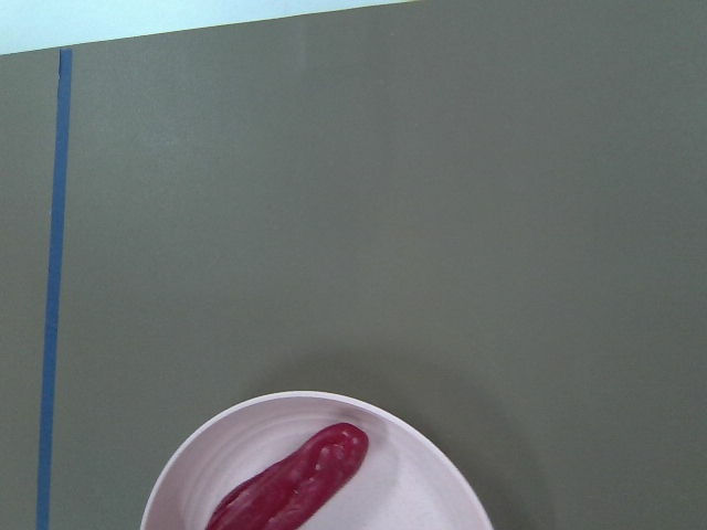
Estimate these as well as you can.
[request] How far back from the lens is the surface at (333, 382)?
[reply] 29.3 cm
[request] How far back from the lens is the surface at (76, 413)?
[reply] 33.4 cm
[request] How far back from the lens is the surface at (314, 239)?
[reply] 30.0 cm
[request] How far back from the lens is the surface at (221, 378)?
[reply] 31.0 cm
[request] How far back from the lens is the surface at (213, 113)?
[reply] 32.0 cm
[request] How far back from the lens is the surface at (625, 316)?
[reply] 25.8 cm
